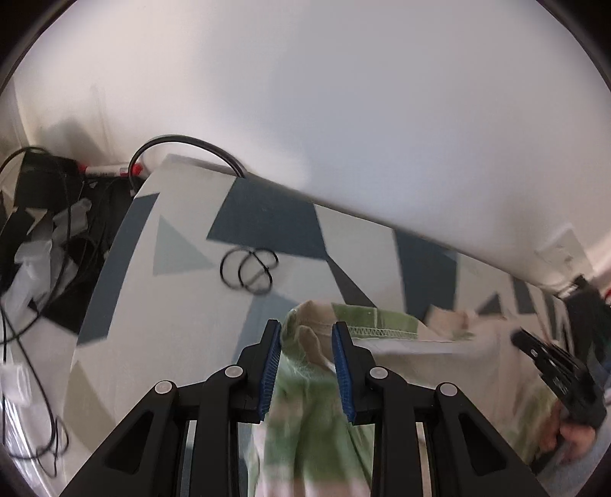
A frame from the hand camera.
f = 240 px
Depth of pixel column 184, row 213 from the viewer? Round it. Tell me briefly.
About 19 cm.
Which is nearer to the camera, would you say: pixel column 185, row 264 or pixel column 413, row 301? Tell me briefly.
Pixel column 185, row 264 is the nearer one.
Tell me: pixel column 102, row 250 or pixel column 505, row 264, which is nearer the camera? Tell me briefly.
Pretty sure it's pixel column 102, row 250.
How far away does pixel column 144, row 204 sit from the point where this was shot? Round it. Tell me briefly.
About 18 cm.
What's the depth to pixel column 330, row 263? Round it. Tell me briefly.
It's 21 cm away.
